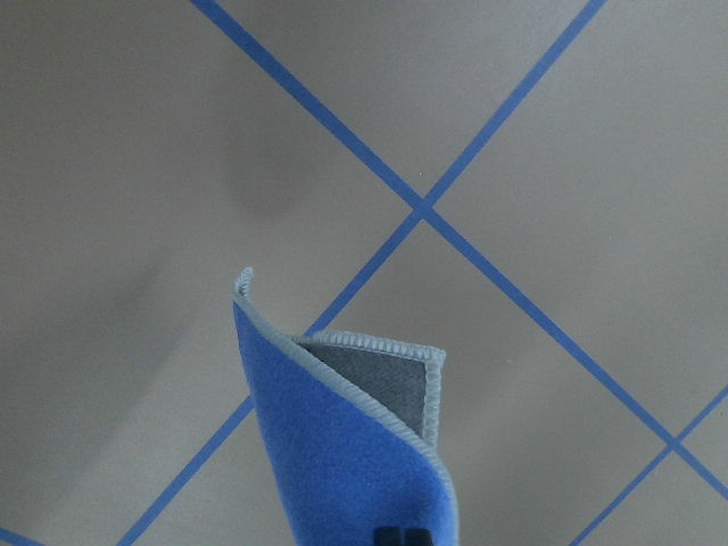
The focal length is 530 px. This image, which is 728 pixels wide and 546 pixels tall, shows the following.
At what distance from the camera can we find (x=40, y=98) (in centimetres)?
31.3

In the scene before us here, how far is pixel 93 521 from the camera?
0.41 m

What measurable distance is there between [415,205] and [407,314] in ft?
0.29

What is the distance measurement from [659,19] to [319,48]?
25.9cm

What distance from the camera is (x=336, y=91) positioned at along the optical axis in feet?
1.16

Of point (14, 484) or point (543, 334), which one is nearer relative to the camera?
point (14, 484)

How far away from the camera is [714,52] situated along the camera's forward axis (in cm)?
41.5

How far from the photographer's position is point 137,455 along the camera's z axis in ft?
1.33

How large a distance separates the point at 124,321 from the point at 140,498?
0.15 meters

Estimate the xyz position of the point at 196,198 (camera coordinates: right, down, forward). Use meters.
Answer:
(-0.113, -0.052, 0.354)

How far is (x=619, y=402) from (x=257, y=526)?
1.169 ft

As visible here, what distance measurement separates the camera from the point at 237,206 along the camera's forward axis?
0.36 meters

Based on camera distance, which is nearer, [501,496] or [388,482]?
[388,482]

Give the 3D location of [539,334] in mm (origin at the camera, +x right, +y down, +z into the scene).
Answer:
(153, 52, 463)

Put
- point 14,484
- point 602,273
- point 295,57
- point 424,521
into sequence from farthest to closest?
point 602,273, point 14,484, point 295,57, point 424,521

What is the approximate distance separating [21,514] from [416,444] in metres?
0.39

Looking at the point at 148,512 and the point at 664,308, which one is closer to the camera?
the point at 148,512

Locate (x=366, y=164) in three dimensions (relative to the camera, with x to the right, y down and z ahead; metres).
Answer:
(0.002, -0.079, 0.376)

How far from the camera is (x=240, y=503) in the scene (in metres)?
0.44

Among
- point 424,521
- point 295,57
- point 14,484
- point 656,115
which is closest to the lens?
point 424,521

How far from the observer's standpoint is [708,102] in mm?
428

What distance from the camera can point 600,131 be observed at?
0.41 metres

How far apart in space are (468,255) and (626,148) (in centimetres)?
15.4
